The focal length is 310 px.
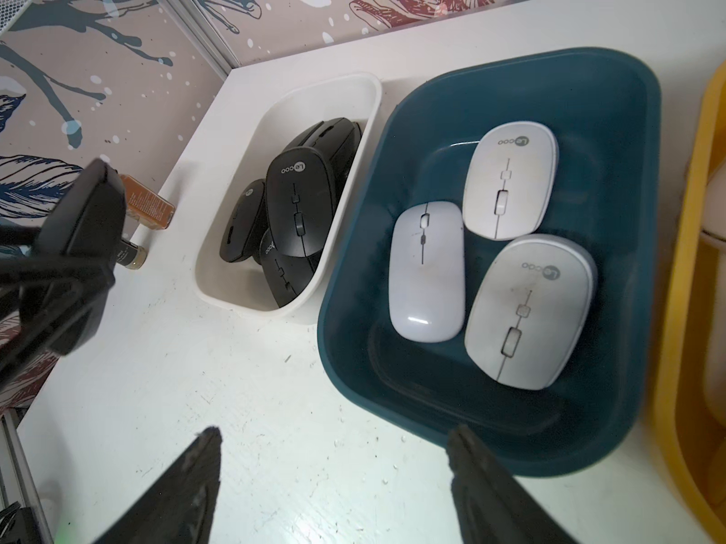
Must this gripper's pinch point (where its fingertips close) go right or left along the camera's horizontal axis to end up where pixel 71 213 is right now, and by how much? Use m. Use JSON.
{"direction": "left", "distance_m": 0.127}

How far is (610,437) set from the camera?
0.13 m

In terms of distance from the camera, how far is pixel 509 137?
24.4cm

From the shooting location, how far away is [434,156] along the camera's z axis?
297mm

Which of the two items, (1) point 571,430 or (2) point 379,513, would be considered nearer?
(1) point 571,430

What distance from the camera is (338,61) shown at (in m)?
0.45

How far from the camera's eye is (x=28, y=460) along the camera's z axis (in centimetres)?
39.0

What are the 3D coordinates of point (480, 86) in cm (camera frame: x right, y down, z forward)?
(9.0, -13.5, 24.6)

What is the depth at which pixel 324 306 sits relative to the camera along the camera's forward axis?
0.691 feet

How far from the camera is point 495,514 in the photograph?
0.234ft

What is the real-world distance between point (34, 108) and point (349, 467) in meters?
0.65

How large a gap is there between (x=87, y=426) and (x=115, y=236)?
0.39 metres

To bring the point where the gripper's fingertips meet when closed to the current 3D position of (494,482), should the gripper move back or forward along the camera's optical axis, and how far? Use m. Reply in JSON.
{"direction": "back", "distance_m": 0.021}

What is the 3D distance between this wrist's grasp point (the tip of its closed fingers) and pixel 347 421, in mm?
160

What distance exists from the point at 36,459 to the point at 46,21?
599 millimetres

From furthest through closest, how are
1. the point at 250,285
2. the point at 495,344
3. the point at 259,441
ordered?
the point at 250,285 → the point at 259,441 → the point at 495,344

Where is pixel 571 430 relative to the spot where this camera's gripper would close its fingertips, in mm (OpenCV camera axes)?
(115, 27, 74)

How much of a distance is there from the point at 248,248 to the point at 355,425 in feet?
0.57

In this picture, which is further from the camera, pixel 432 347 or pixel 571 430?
pixel 432 347

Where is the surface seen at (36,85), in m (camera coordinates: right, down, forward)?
(-0.501, -0.267, 0.417)

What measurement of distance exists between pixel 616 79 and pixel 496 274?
0.424ft

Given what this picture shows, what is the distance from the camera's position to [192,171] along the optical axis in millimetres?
512

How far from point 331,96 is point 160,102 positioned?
0.45 meters

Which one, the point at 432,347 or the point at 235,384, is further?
the point at 235,384

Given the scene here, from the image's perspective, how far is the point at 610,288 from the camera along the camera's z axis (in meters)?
0.18

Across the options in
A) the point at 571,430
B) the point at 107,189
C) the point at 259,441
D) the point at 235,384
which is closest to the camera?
the point at 107,189

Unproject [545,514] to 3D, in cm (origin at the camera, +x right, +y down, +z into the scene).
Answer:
(3.7, 4.7, 6.7)
